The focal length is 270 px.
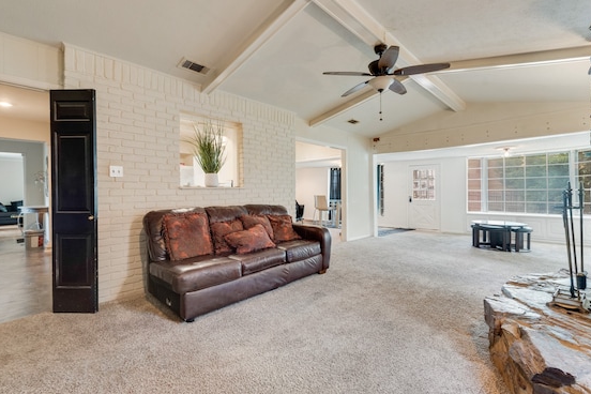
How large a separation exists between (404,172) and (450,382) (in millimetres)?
7451

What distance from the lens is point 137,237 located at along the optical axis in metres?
3.15

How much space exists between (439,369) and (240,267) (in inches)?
72.6

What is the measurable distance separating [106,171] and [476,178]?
822 centimetres

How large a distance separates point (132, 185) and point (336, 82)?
10.4 feet

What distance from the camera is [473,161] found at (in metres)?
7.35

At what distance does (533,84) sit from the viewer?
410 centimetres

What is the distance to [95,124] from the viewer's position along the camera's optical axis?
2.69m

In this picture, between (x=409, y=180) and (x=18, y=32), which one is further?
(x=409, y=180)

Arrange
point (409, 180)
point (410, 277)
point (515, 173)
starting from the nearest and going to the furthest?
point (410, 277) < point (515, 173) < point (409, 180)

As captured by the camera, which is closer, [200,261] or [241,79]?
[200,261]

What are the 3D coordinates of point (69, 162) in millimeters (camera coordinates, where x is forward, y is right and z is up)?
(2651, -2209, 341)

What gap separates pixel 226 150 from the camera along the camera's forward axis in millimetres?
4570

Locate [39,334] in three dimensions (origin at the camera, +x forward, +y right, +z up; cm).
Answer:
(223, -209, -112)

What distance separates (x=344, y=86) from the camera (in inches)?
169

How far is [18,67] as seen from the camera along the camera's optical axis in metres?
2.53

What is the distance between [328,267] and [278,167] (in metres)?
1.88

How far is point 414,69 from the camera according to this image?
2764 mm

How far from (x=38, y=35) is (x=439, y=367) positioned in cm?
431

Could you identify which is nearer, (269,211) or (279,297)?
(279,297)

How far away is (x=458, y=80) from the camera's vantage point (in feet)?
14.2

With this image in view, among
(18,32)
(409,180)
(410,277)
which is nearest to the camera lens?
(18,32)

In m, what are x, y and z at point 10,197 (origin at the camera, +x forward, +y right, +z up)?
(10.03, -10.52, -0.01)
